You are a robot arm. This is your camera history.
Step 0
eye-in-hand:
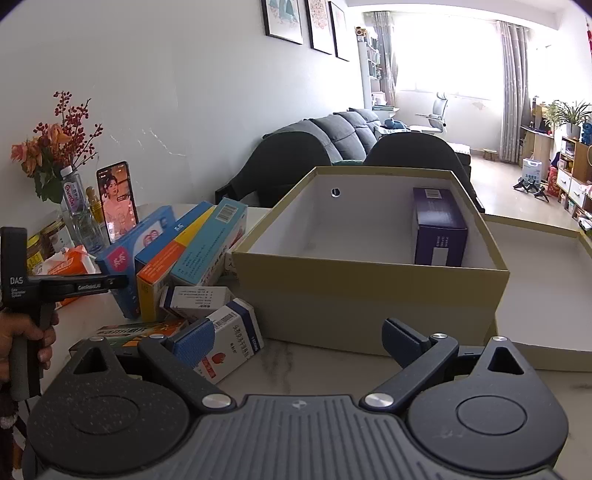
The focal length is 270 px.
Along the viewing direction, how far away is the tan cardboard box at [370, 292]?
22.5 centimetres
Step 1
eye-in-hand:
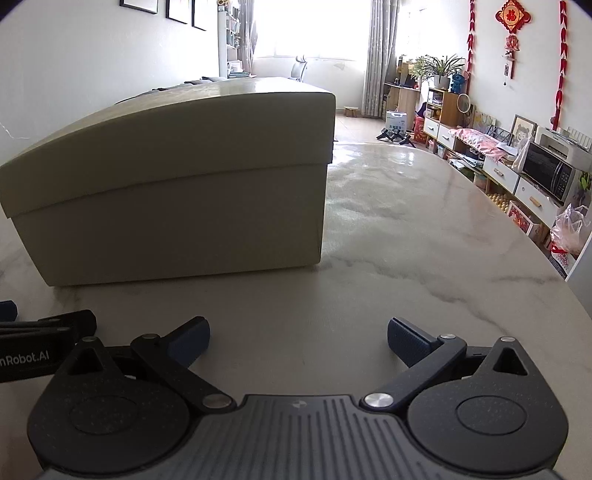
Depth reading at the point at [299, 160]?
15.1 centimetres
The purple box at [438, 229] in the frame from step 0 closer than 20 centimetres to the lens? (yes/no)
no
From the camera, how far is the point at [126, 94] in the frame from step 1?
115.5 centimetres
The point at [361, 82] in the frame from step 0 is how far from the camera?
314.9 centimetres
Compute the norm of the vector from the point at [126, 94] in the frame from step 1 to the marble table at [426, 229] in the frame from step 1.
168.7 centimetres
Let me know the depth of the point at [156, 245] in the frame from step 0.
32.7 centimetres
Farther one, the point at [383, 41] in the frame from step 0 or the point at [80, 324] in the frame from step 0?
the point at [383, 41] in the frame from step 0
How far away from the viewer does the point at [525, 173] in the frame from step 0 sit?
239.7 centimetres
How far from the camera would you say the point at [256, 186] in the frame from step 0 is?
133.6 centimetres
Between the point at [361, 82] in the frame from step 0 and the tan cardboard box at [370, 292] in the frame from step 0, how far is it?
385.2 centimetres
